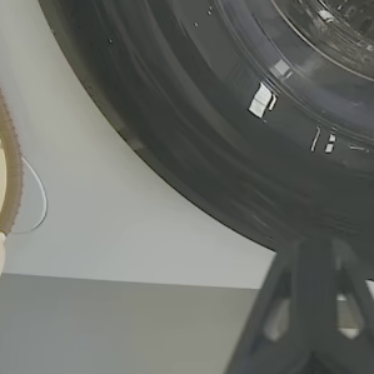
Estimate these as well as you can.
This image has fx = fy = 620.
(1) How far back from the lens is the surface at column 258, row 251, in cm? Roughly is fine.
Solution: 50 centimeters
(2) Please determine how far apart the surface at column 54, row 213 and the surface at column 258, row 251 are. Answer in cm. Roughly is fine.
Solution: 18 centimeters
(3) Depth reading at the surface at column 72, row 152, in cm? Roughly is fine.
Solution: 51 centimeters
